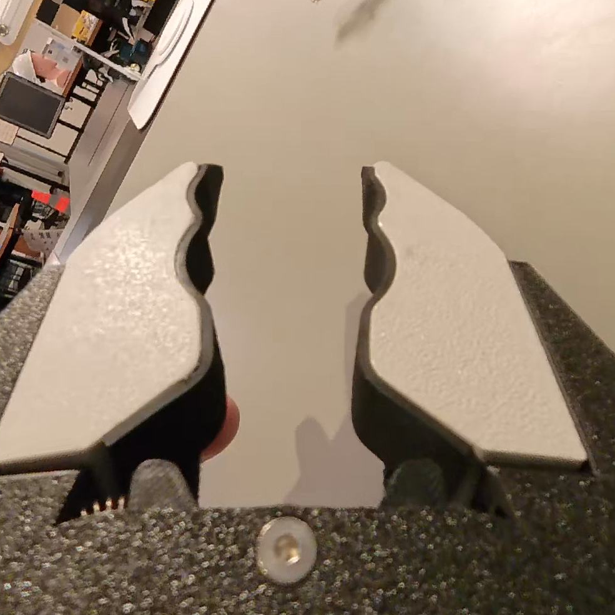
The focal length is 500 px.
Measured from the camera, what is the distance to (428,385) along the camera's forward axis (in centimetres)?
7.5

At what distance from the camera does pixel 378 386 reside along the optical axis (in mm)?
74

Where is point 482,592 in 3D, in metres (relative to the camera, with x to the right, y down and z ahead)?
(0.016, 0.025, 0.054)

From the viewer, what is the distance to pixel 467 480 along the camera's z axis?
7.0cm

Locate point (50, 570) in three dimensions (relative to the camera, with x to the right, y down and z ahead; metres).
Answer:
(-0.025, 0.024, 0.053)

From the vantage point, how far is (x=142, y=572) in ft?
0.176

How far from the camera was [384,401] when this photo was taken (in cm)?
7.4

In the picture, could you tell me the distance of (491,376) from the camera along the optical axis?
76 millimetres

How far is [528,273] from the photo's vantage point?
9.2cm

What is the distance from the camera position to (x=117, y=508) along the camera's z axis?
0.234 ft

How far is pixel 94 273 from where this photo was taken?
0.089 m

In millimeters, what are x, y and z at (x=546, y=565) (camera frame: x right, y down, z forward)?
(23, 23, 56)
